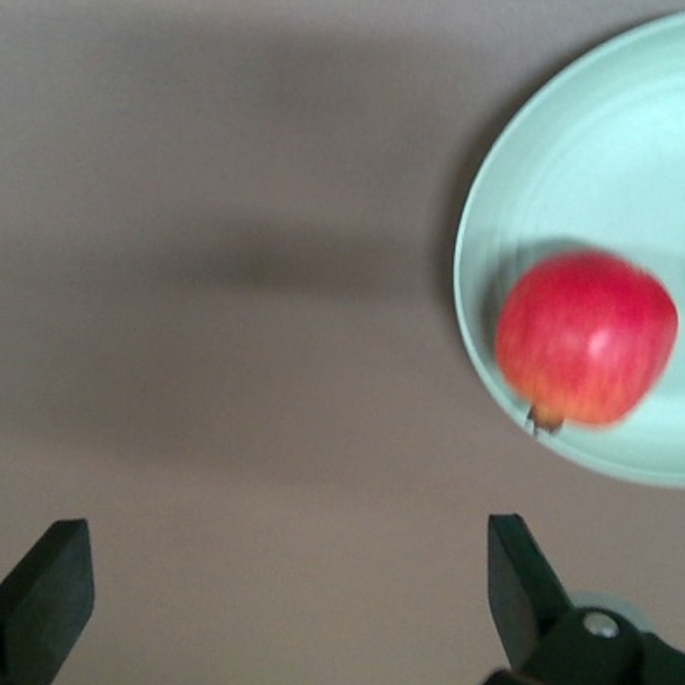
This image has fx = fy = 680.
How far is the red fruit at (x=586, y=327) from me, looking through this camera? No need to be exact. It's 275 mm away.
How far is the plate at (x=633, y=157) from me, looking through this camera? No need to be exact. It's 307 mm away.
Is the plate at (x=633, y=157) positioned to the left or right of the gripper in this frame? Right.
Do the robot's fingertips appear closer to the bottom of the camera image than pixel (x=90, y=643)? No.
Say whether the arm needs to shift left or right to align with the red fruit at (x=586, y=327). Looks like right.
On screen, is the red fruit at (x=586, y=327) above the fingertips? Yes.
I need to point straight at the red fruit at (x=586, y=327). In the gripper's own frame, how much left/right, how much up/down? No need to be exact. The gripper should go 115 mm to the right and 28 mm up.
